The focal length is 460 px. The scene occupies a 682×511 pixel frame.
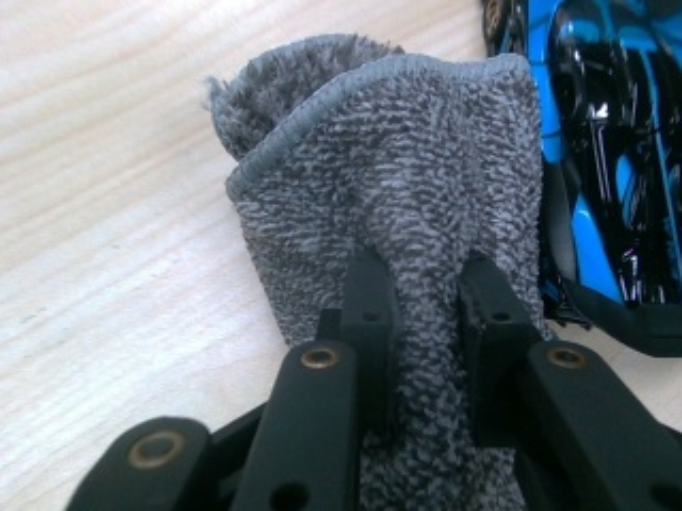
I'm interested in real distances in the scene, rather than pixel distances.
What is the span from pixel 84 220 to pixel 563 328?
150mm

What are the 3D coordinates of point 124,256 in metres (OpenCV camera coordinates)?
(-0.063, 0.000, 0.140)

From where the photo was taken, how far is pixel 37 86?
151 millimetres

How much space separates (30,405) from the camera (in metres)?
0.128

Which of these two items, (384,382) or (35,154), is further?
(35,154)

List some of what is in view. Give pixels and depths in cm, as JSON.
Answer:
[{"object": "toy car", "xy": [625, 160], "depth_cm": 12.3}]

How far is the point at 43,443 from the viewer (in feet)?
0.413

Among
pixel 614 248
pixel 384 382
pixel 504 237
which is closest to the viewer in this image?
pixel 384 382

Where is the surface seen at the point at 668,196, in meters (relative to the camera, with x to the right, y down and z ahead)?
(0.091, -0.016, 0.122)

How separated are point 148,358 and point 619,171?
14.2cm

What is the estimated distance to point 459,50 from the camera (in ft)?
0.546

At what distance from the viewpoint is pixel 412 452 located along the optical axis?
0.077m

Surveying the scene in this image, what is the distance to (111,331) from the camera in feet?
0.440

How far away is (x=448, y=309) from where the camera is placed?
0.082 meters

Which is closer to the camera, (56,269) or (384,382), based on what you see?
(384,382)

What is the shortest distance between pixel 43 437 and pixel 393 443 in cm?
10.0

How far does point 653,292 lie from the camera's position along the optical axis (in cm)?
11.8

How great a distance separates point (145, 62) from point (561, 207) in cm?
13.8
